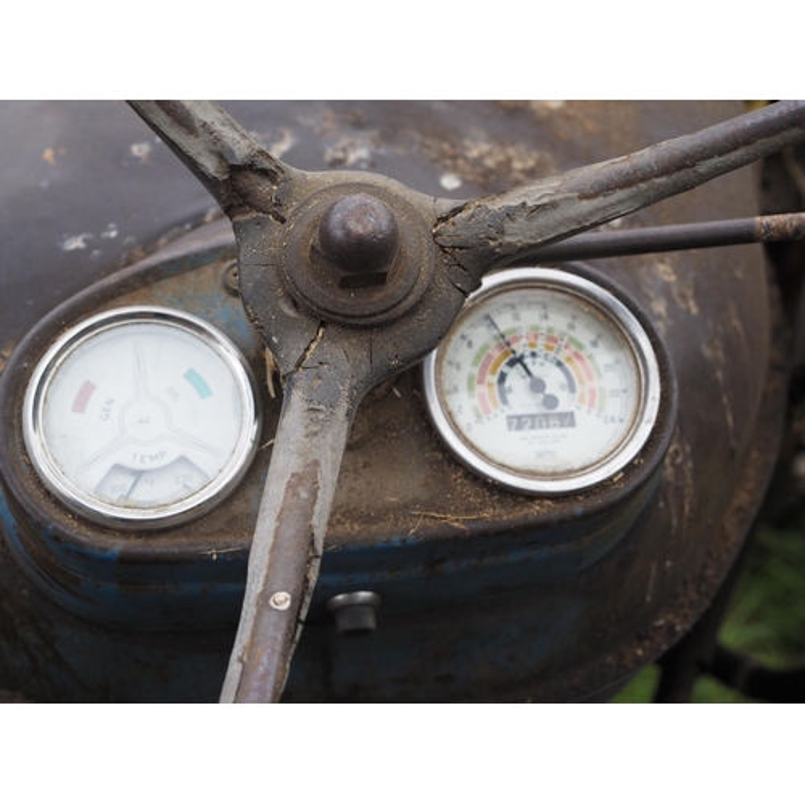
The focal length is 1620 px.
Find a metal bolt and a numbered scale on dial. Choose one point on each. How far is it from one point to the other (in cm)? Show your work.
Metal bolt: pixel (359, 239), depth ~ 63.4 cm
Numbered scale on dial: pixel (544, 382), depth ~ 73.7 cm
Offset across the image ~ 9.8 cm
Depth offset = 73.7 - 63.4 = 10.3 cm
Straight-line distance = sqrt(offset across the image**2 + depth offset**2) = sqrt(9.8**2 + 10.3**2) = 14.2 cm
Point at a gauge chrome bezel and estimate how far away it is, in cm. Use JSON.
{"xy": [153, 512], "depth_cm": 69.2}
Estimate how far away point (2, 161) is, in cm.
80.4
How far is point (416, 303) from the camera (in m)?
0.660
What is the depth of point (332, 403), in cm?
63.6
